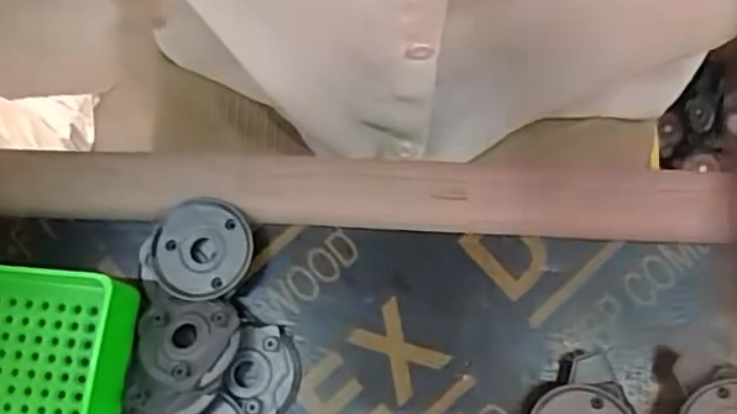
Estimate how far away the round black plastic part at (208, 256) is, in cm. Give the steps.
Edge pixels: (149, 249), (253, 249)
Physical size: about 4.3 cm
Size in pixels = 253 - 149 = 104 px
Focal length: about 720 px
Distance = focal length * physical size / size in pixels = 720 * 4.3 / 104 = 29.8 cm
